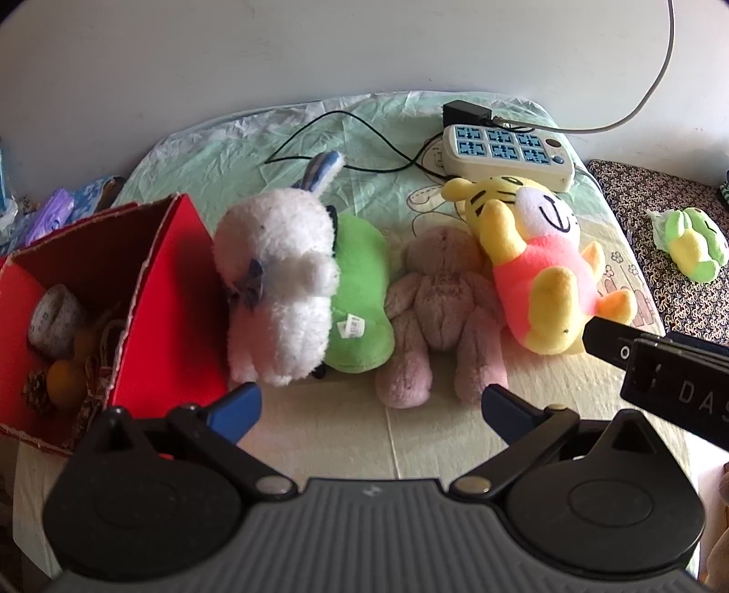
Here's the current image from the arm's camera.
(1) How much distance separates the camera from the point at [428, 274] in cm? Answer in a sentence.
Solution: The photo places the point at [428, 274] at a depth of 27.1 centimetres.
(2) From this vantage point, how far off is the point at [401, 439] in cm? Answer in a sentence.
Solution: The range from the camera to the point at [401, 439] is 24.1 centimetres.
(3) Camera-to-point at [176, 314] range in cm? Answer in a sentence.
Solution: The point at [176, 314] appears at a camera distance of 20.1 centimetres.
(4) Where along the depth axis is the point at [603, 377], counting from the camera in cm? Answer in a sentence.
Solution: Measured from the camera, the point at [603, 377] is 24.7 centimetres away.
(5) So how far is the point at [401, 439] from the point at [428, 274] in cm? Answer in a sentence.
Solution: The 3D distance between the point at [401, 439] and the point at [428, 274] comes to 13.1 centimetres.
(6) Please estimate how far the point at [584, 225] lies from the point at [603, 377]. Give it in cm. Answer in a sentence.
Solution: The real-world distance between the point at [584, 225] and the point at [603, 377] is approximately 19.2 centimetres.
(7) Estimate the distance between the camera and the point at [584, 225]. Give it in cm. Answer in a sentence.
Solution: The estimated depth of the point at [584, 225] from the camera is 34.4 centimetres.
